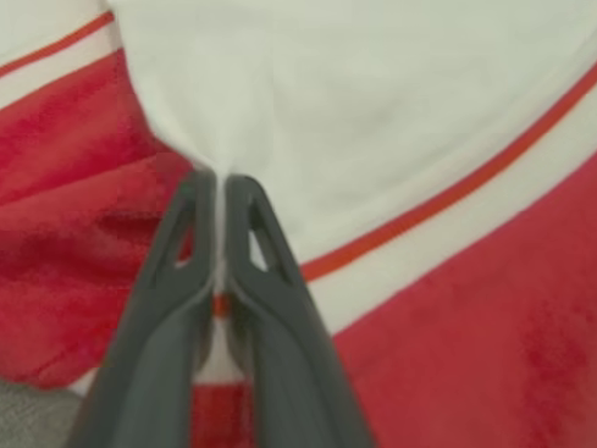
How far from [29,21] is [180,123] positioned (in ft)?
0.192

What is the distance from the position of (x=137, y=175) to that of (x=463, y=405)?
0.074 meters

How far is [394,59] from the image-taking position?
0.421ft

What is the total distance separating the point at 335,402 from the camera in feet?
0.217

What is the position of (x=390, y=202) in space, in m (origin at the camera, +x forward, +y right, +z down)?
(0.118, 0.017, -0.004)

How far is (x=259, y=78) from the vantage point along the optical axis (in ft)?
0.395

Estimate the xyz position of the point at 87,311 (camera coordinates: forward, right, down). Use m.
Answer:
(0.113, -0.041, 0.017)

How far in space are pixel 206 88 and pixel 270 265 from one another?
49 millimetres

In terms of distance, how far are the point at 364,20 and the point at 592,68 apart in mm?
50

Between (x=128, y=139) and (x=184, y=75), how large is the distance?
0.020 m

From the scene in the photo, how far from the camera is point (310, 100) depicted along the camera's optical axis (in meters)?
0.120

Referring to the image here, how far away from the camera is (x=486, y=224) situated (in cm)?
12.2

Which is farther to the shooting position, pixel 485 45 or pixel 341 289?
pixel 485 45

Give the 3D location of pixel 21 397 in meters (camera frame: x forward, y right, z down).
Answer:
(0.111, -0.053, 0.034)

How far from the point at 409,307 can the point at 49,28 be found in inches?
4.15

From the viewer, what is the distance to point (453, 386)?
11.2cm

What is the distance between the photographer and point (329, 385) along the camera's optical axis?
0.222 feet

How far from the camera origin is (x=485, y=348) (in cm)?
11.7

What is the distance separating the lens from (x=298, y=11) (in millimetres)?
134
